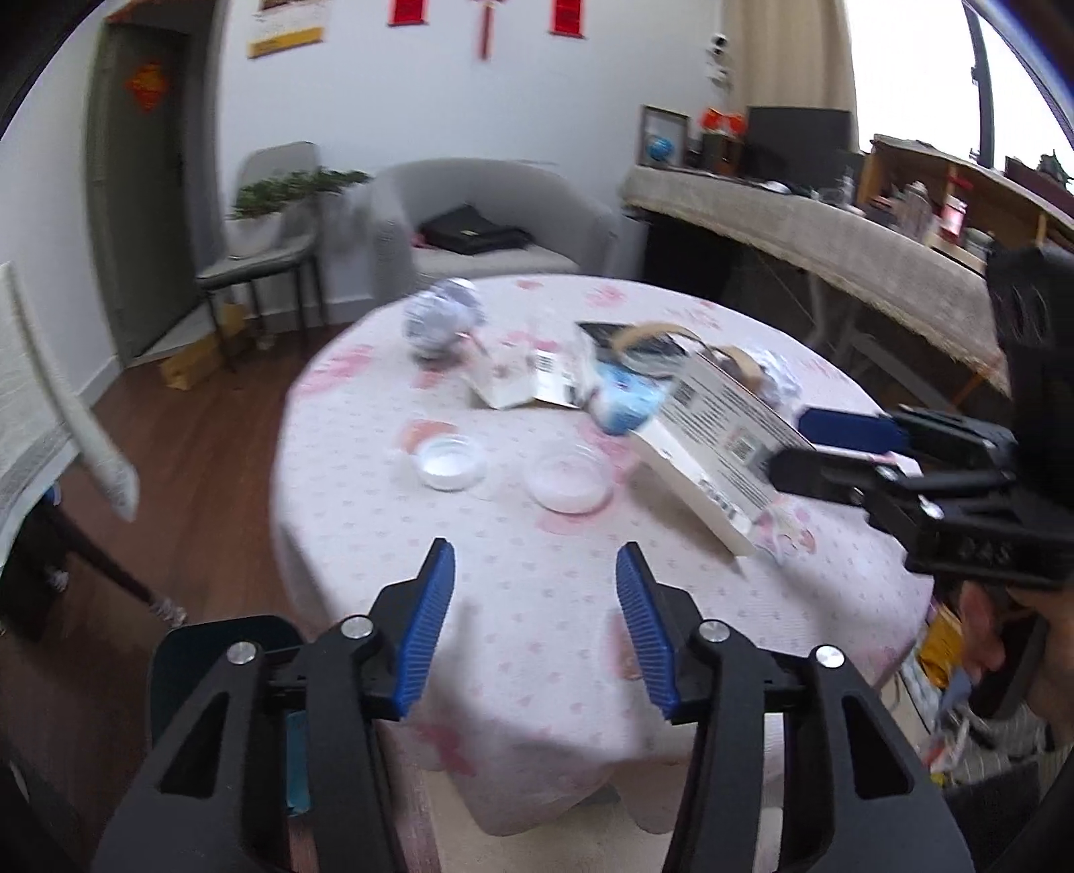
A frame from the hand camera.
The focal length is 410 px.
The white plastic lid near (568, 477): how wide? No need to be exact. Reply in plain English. The width of the white plastic lid near (568, 477) is 41 mm.
